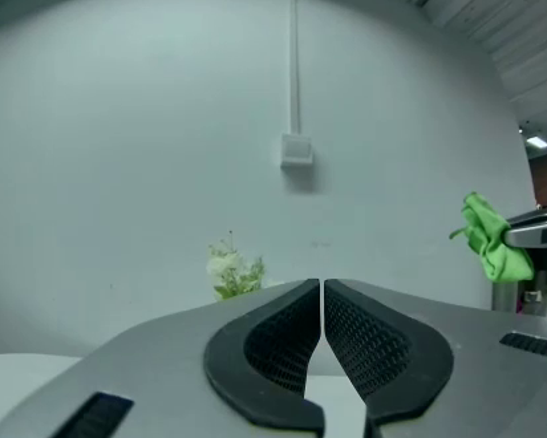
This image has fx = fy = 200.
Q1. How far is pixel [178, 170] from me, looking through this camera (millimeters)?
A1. Around 520 millimeters.

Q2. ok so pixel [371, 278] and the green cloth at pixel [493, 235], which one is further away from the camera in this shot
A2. Looks like pixel [371, 278].

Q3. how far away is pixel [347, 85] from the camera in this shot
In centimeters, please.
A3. That's 58.1 centimeters.

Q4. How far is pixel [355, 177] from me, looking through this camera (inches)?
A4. The depth is 22.6 inches.

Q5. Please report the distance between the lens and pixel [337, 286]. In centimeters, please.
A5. Estimated at 10.0 centimeters.

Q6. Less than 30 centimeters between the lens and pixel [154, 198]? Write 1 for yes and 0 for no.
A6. 0

